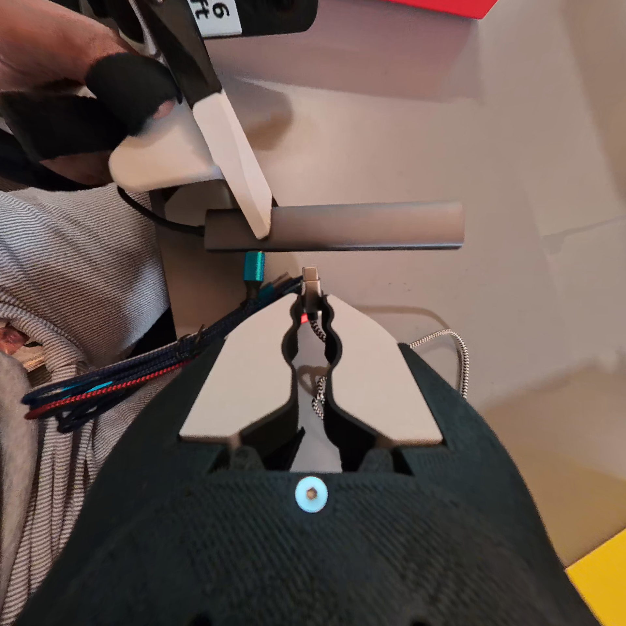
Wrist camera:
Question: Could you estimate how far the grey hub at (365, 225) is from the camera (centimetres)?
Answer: 12.6 centimetres.

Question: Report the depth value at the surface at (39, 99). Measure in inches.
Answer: 3.9 inches.

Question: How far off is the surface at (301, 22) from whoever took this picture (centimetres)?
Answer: 16.5 centimetres.

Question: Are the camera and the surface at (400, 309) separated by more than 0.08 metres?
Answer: Yes.

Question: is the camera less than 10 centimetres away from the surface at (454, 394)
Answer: Yes.

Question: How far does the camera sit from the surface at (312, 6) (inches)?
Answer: 6.2 inches.

